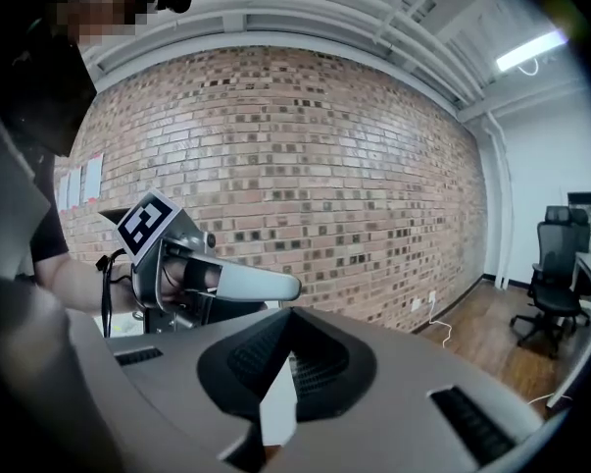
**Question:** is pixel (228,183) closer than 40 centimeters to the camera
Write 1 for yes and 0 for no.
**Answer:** 0

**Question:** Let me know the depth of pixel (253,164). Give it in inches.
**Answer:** Somewhere near 24.9 inches.

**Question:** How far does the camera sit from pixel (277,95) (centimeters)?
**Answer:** The depth is 61.7 centimeters.

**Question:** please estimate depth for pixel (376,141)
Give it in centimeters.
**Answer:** I'd say 75.2 centimeters.

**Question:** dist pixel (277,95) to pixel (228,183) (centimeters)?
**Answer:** My estimate is 57.1 centimeters.

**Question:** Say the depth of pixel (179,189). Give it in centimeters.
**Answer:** It's roughly 57.4 centimeters from the lens.

